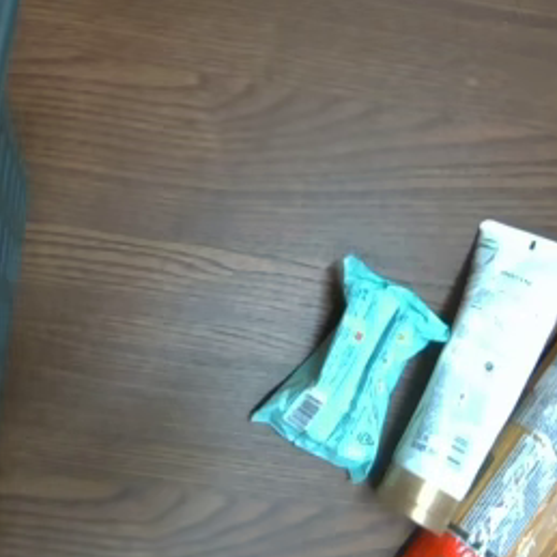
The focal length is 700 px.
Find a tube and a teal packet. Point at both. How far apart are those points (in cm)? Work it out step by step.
Tube: pixel (530, 269), depth ≈ 46.6 cm
Teal packet: pixel (325, 409), depth ≈ 43.9 cm
Gap across the image ≈ 16.6 cm
Depth gap = 46.6 − 43.9 = 2.7 cm
Distance = √(gap across the image² + depth gap²) = √(16.6² + 2.7²) = 16.8 cm
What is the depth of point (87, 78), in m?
0.483
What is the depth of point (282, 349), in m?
0.472
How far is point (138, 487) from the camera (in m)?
0.451
